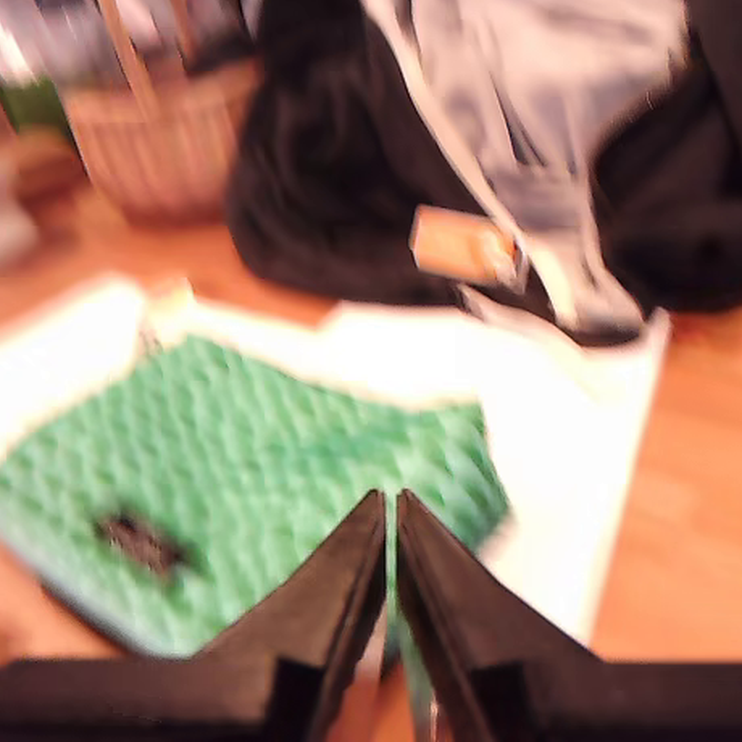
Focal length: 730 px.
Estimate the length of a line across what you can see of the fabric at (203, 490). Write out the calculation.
Real size ≈ 16.7 cm
Opposite edges: (22, 559), (410, 413)
Size in pixels = sqrt((410 - 22)^2 + (559 - 413)^2) = 415 px
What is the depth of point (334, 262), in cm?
53.5
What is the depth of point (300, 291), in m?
0.533
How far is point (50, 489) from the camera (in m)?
0.310
